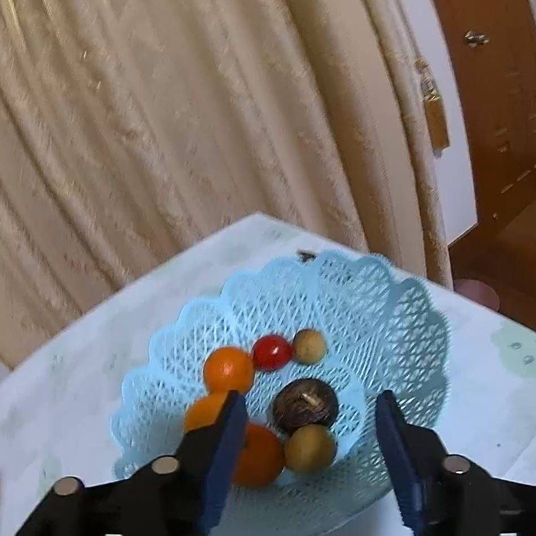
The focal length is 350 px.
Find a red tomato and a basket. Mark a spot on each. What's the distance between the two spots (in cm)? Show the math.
Red tomato: pixel (272, 353), depth: about 24.6 cm
Basket: pixel (368, 305), depth: about 23.7 cm
Gap across the image: about 7.5 cm
Depth gap = 24.6 - 23.7 = 0.9 cm
Total distance = sqrt(gap across the image^2 + depth gap^2) = sqrt(7.5^2 + 0.9^2) = 7.6 cm
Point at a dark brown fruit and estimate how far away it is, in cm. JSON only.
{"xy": [304, 406], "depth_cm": 19.4}
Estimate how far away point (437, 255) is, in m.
1.009
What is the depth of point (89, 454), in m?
0.253
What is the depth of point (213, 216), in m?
0.753
